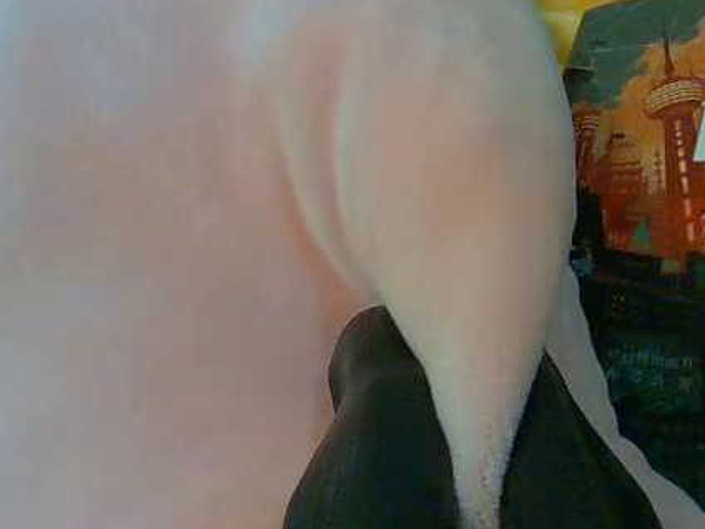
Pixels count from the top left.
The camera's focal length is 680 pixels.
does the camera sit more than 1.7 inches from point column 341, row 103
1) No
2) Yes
2) Yes
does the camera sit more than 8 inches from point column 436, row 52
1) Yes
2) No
2) No
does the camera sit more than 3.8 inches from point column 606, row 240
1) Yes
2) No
1) Yes
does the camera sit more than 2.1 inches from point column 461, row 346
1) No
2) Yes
2) Yes
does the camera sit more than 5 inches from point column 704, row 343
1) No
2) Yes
2) Yes
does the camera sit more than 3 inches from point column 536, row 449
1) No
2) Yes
1) No
